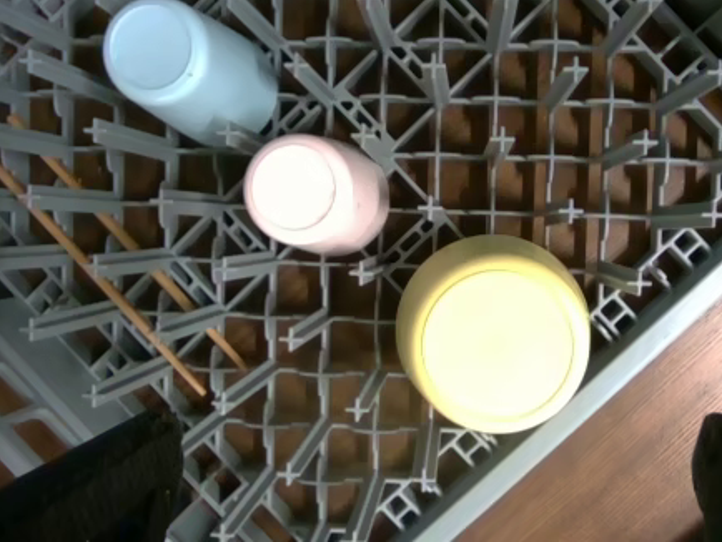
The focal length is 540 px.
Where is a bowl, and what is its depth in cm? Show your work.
Position in the image: (493, 331)
Edge pixels: (493, 235), (493, 434)
Size in pixels = 434 - 235 = 199 px
Real size: about 11.1 cm
Depth = focal length * real size / size in pixels = 540 * 11.1 / 199 = 30.1 cm
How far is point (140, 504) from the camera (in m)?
0.08
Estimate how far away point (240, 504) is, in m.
0.36
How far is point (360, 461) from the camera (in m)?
0.38
